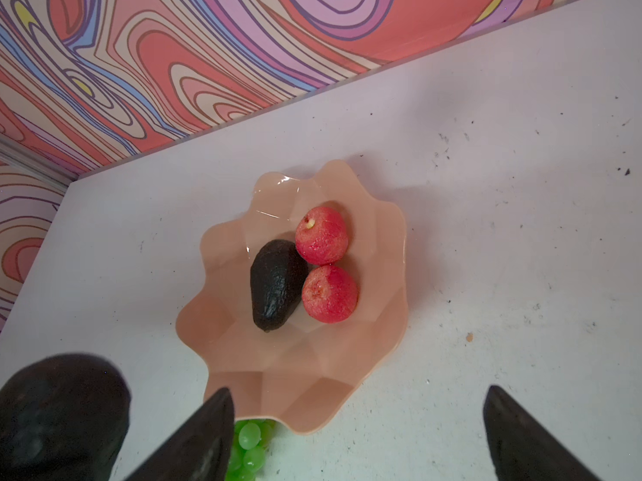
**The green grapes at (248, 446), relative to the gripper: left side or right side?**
left

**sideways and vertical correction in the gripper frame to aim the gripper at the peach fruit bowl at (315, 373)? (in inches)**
left by 1.4 / down by 5.8

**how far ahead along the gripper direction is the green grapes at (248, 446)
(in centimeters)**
8.6

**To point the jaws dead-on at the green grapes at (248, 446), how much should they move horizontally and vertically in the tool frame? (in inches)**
left by 3.5 / down by 6.9

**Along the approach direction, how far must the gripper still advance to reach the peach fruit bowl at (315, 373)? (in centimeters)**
13.2

